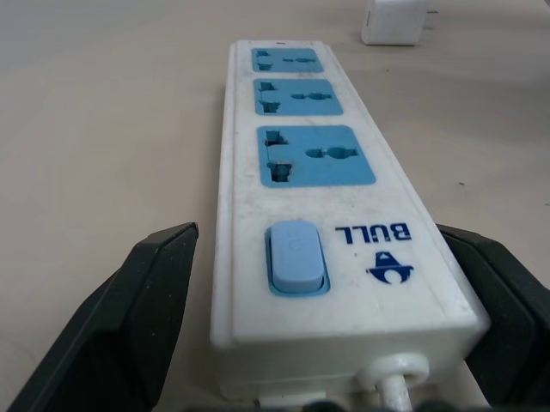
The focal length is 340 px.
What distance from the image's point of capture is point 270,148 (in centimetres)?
11.1

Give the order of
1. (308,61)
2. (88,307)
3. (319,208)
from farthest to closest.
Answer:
(308,61) > (319,208) > (88,307)

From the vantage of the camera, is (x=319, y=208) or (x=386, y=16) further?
(x=386, y=16)

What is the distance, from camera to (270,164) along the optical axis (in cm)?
10.6

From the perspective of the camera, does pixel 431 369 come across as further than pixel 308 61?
No

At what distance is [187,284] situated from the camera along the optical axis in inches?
3.71

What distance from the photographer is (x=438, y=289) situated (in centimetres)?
7.2

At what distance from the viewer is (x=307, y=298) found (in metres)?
0.071

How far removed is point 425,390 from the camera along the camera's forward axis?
88mm

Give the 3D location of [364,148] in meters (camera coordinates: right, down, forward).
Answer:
(0.030, -0.019, 0.113)

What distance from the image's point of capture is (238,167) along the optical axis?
103 millimetres

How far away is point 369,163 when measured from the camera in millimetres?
107

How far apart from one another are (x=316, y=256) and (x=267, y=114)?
71mm

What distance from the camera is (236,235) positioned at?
0.272 feet

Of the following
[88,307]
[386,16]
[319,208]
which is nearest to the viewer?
[88,307]

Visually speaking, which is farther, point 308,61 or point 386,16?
point 386,16

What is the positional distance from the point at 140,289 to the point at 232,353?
0.072 ft

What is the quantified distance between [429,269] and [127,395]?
6.8 centimetres

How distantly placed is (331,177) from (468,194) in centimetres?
7.9

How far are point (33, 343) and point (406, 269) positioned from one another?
4.03 inches

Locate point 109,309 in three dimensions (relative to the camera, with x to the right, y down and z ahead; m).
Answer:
(-0.030, 0.018, 0.061)

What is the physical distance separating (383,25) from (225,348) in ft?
0.882

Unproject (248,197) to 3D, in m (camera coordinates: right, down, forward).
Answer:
(-0.007, -0.003, 0.093)
